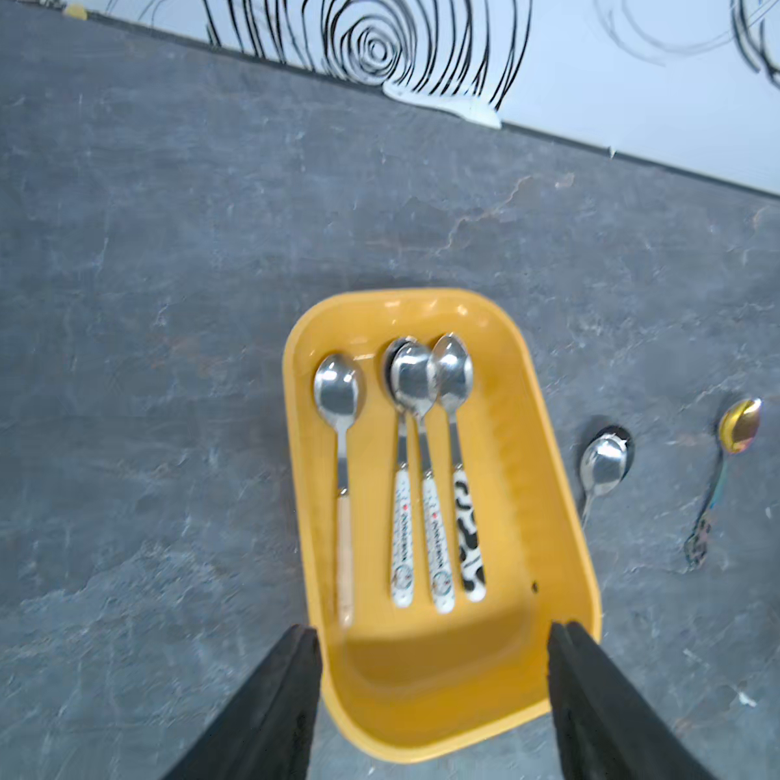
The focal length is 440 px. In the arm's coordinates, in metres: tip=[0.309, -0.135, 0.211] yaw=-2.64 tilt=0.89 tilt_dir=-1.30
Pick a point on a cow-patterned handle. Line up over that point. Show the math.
Cow-patterned handle: at (465, 513)
Going straight down, the gripper lands at: (345, 605)
Offset right in the picture ≈ 0.080 m
Offset up in the picture ≈ 0.055 m
Picture right, in the arm's axes = (cos(yaw), sin(yaw)) = (cos(-2.64), sin(-2.64)) = (-0.877, -0.481)
Picture up, in the arm's axes = (-sin(yaw), cos(yaw)) = (0.481, -0.877)
Move = offset right × picture right + offset up × picture up = 0.080 × (-0.877, -0.481) + 0.055 × (0.481, -0.877) = (-0.044, -0.087) m
Target = tip + move = (0.309, -0.135) + (-0.044, -0.087) = (0.265, -0.222) m
Distance to move = √((-0.044)² + (-0.087)²) = 0.097 m
Lined up to begin with (within 0.02 m)? 0.097 ≥ 0.02, so no
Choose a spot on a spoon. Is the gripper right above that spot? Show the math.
Spoon: at (339, 388)
Going straight down, the gripper lands at: (345, 605)
Offset right in the picture ≈ -0.015 m
Offset up in the picture ≈ 0.131 m
Picture right, in the arm's axes = (cos(yaw), sin(yaw)) = (cos(-2.64), sin(-2.64)) = (-0.877, -0.481)
Picture up, in the arm's axes = (-sin(yaw), cos(yaw)) = (0.481, -0.877)
Move = offset right × picture right + offset up × picture up = -0.015 × (-0.877, -0.481) + 0.131 × (0.481, -0.877) = (0.076, -0.108) m
Target = tip + move = (0.309, -0.135) + (0.076, -0.108) = (0.385, -0.243) m
Distance to move = √(0.076² + (-0.108)²) = 0.132 m
Lined up (within 0.02 m)? 0.132 ≥ 0.02, so no
